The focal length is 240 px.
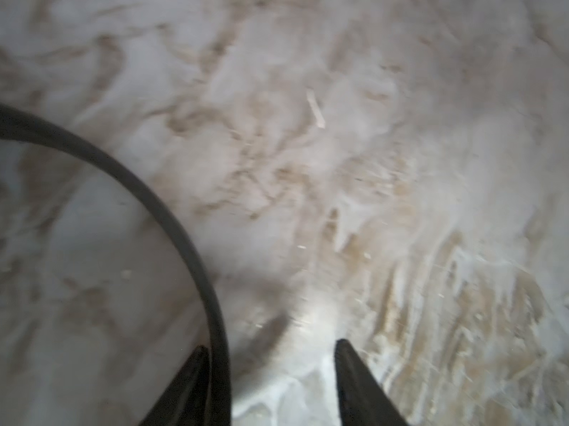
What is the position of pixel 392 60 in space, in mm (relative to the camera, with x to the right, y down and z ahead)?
(60, -81, 145)

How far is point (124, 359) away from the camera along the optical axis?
0.271 feet

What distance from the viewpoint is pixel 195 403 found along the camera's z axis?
0.076 meters

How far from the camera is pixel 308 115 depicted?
0.121 m

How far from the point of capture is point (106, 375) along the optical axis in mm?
80

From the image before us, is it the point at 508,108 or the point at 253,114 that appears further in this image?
the point at 508,108

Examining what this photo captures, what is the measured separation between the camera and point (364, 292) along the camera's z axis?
0.130m

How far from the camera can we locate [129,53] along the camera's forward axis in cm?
8.9

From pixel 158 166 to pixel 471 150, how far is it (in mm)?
191

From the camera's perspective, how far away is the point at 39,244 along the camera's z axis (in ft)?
0.244

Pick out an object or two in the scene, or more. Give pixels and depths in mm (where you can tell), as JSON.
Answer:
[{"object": "loose black belt", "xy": [160, 208]}, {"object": "worktop", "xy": [407, 184], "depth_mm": 146}]

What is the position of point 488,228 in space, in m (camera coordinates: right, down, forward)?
(0.138, 0.010, 0.175)

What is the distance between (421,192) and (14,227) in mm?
189

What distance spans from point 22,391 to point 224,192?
93 mm

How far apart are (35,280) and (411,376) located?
0.601 ft

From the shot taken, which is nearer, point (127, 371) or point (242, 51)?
point (127, 371)

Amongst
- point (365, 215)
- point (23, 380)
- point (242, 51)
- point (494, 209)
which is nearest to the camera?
point (23, 380)

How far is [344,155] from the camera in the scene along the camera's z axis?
0.422 feet
